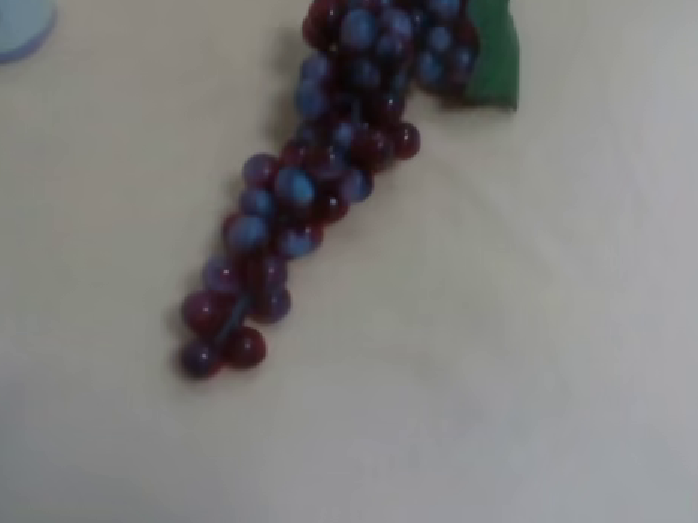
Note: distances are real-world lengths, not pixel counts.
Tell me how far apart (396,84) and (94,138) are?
0.151 meters

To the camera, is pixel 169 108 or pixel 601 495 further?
pixel 169 108

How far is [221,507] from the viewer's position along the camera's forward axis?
0.367 m

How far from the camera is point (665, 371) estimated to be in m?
0.398

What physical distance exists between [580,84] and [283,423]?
9.59 inches

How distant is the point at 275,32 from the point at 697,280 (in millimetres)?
254

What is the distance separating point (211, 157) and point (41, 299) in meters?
0.105

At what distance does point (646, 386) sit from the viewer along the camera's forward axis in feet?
1.296

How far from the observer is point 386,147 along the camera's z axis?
423mm

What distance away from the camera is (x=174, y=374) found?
1.304 ft

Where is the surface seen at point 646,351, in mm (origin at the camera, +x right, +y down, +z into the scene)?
(133, 40, 404)

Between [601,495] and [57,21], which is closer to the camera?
[601,495]

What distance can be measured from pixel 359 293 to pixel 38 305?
5.55 inches

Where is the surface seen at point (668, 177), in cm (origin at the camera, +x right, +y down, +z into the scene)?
(16.0, -4.2, 45.5)

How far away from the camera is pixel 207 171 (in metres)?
0.455

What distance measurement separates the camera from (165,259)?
428mm

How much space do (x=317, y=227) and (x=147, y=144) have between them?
100mm

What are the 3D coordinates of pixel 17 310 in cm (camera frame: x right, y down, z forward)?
(-14.4, 2.2, 41.3)

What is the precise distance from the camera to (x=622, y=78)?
489 mm

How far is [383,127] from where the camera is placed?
433mm

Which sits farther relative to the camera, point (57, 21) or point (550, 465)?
point (57, 21)
